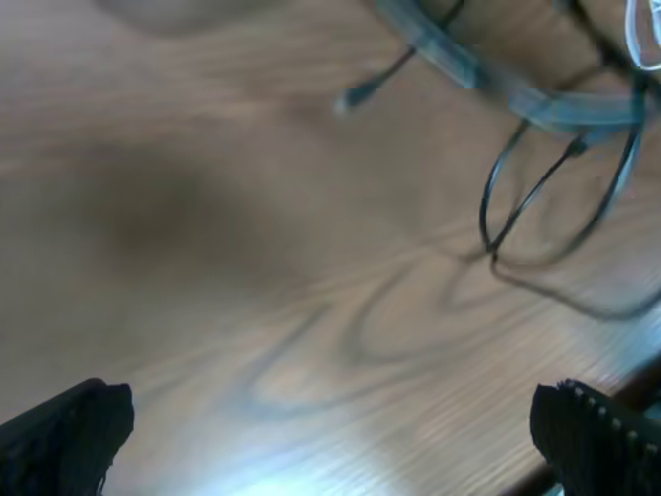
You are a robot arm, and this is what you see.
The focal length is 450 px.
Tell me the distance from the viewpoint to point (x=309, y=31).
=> Point (x=309, y=31) sits about 443 millimeters away.
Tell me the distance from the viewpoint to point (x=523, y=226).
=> Point (x=523, y=226) sits about 444 millimeters away.
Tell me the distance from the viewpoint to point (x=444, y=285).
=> Point (x=444, y=285) sits about 398 millimeters away.
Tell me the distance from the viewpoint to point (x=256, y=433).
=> Point (x=256, y=433) sits about 320 millimeters away.
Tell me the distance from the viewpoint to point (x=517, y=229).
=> Point (x=517, y=229) sits about 441 millimeters away.
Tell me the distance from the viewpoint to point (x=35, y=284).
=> Point (x=35, y=284) sits about 309 millimeters away.
